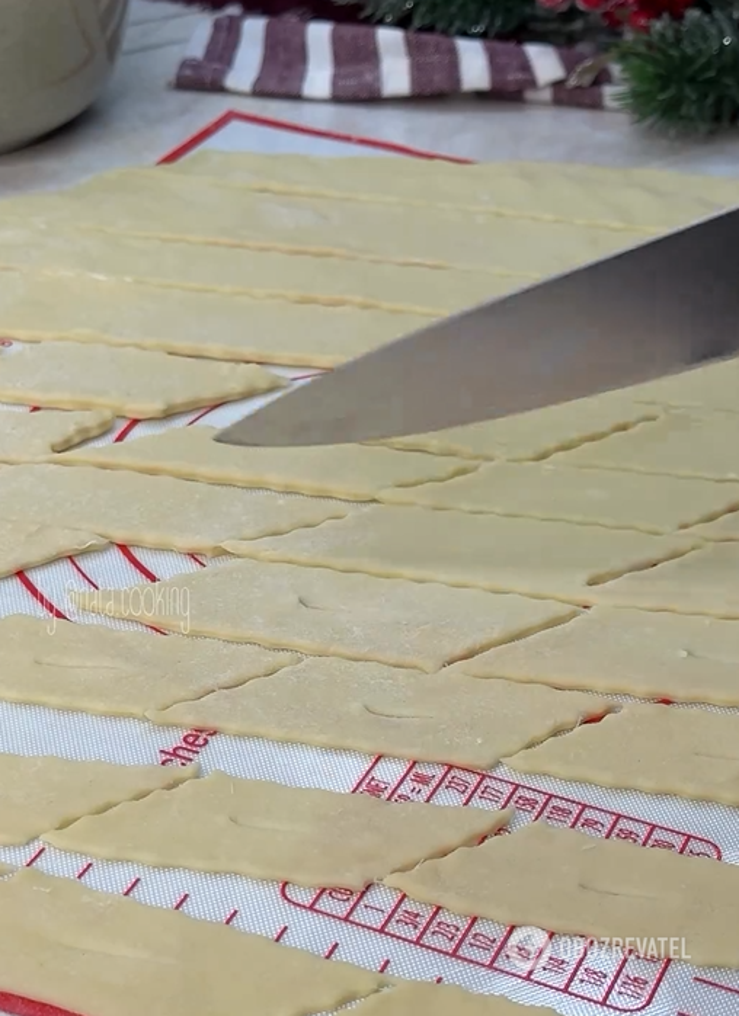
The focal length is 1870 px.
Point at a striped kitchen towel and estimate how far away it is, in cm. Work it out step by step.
Location: (376, 66)
Opposite edges: (188, 53), (616, 83)
Size in the image = √((616 − 188)² + (83 − 53)²) = 429 px
Physical size ≈ 30.0 cm
Depth = focal length × physical size / size in the image = 1870 × 30.0 / 429 = 130.8 cm
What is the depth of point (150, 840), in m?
0.83
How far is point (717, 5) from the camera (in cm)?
123.9
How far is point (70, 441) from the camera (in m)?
0.99
